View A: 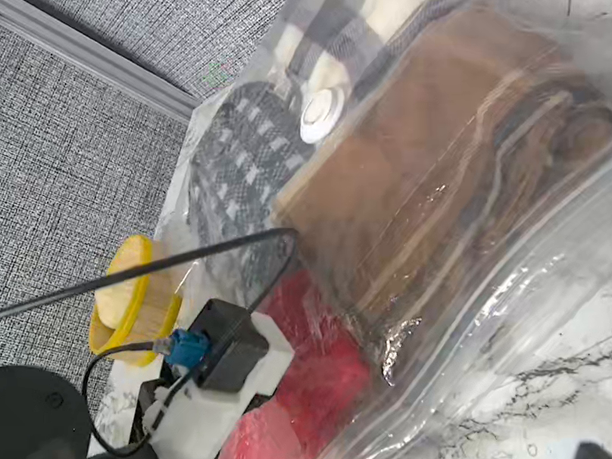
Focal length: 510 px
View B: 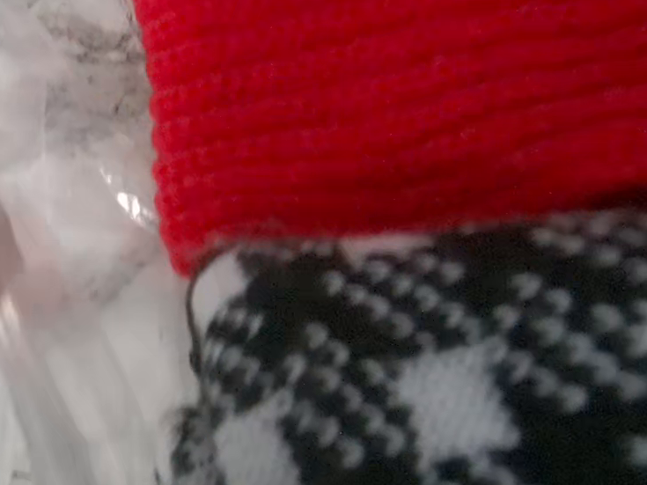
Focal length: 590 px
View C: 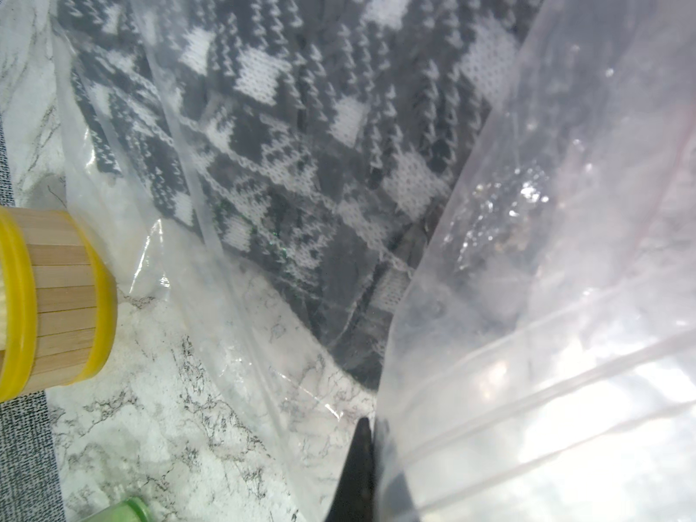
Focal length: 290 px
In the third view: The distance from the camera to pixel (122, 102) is 18 cm.
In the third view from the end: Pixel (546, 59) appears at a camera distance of 29 cm.
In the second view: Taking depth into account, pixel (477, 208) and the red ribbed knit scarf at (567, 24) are 4 cm apart.
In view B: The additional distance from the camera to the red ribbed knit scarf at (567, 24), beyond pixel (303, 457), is 6 cm.
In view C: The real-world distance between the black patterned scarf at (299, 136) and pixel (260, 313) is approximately 11 cm.
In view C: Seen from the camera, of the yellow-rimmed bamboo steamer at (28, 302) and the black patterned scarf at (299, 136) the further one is the yellow-rimmed bamboo steamer.
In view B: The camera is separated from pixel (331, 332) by 11 cm.
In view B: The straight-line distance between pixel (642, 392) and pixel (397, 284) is 4 cm.
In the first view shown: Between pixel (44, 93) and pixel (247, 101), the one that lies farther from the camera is pixel (44, 93).
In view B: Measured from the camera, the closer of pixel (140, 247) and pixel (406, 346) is pixel (406, 346).
